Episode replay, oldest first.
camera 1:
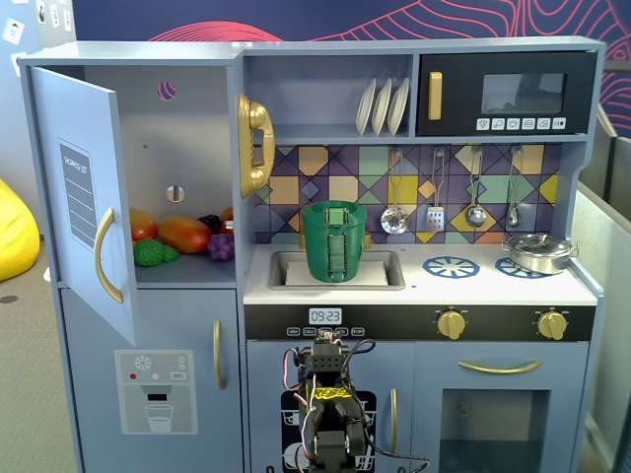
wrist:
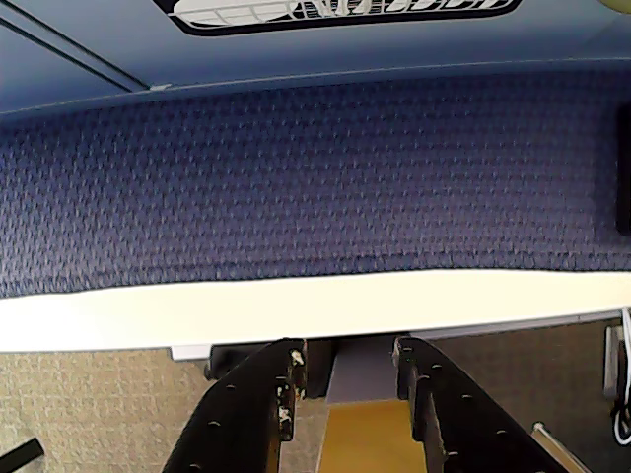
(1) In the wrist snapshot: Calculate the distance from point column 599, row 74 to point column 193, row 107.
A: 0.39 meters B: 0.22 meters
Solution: B: 0.22 meters
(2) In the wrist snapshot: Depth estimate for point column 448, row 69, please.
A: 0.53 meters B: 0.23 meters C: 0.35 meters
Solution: C: 0.35 meters
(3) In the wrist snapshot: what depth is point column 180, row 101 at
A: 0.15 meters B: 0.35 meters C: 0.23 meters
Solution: B: 0.35 meters
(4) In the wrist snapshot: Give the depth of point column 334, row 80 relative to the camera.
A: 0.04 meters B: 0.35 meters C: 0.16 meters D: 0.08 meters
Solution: B: 0.35 meters
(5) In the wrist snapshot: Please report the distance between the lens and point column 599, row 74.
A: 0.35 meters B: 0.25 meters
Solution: A: 0.35 meters
